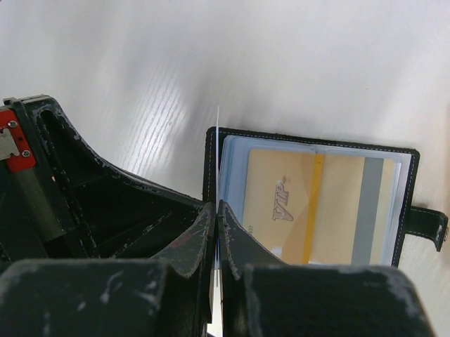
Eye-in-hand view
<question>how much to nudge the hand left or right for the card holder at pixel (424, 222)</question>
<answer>14.3 cm right.</answer>
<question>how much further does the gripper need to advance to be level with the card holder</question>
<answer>1.4 cm.</answer>
